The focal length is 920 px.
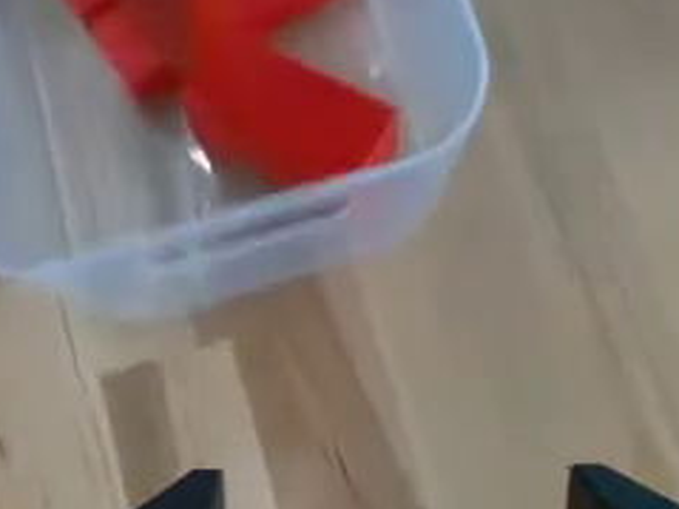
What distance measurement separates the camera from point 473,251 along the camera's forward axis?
298mm

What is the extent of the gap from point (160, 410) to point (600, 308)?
5.58 inches

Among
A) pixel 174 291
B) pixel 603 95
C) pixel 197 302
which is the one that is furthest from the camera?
pixel 603 95

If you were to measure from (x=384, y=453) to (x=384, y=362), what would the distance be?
0.029 metres

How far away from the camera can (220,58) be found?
0.954ft

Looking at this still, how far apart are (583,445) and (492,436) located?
0.027m

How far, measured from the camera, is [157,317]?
0.294m

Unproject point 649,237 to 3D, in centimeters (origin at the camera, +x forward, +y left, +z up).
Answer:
(29.6, -9.8, 0.5)

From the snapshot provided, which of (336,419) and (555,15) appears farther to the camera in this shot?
(555,15)

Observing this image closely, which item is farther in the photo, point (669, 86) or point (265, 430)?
point (669, 86)

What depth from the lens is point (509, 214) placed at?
0.989 ft

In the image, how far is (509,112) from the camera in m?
0.313

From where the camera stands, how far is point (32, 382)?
293 millimetres

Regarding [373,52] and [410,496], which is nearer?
[410,496]

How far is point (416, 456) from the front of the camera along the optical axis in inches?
10.94

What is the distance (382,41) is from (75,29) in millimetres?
109

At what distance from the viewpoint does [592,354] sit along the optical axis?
285 millimetres

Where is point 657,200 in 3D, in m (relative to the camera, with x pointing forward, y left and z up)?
(0.300, -0.101, 0.017)

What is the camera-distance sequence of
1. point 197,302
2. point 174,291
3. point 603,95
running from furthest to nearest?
point 603,95
point 197,302
point 174,291

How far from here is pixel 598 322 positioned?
0.288 meters

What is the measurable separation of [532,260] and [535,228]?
1.1cm

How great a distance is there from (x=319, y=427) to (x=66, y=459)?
8.1 centimetres

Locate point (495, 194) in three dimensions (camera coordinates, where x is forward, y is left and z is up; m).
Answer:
(0.304, -0.050, 0.019)
